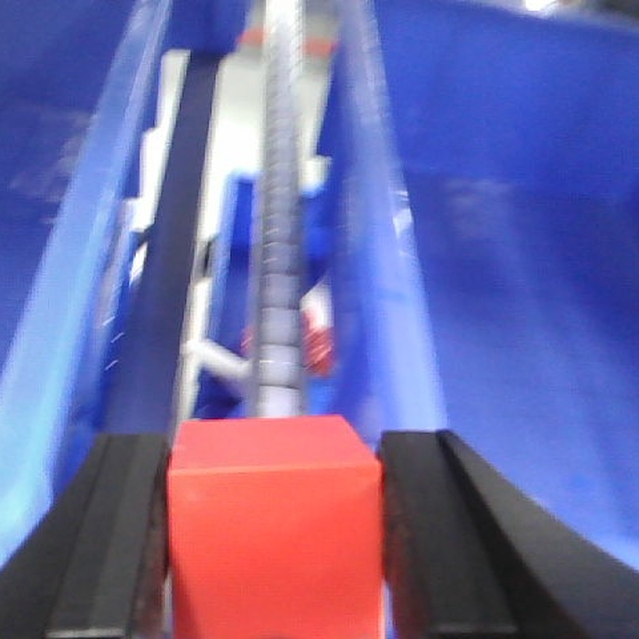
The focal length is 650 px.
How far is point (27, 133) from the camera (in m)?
0.58
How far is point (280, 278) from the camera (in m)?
0.53
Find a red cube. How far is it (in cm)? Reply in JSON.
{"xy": [277, 525], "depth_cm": 9.8}
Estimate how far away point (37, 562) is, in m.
0.08
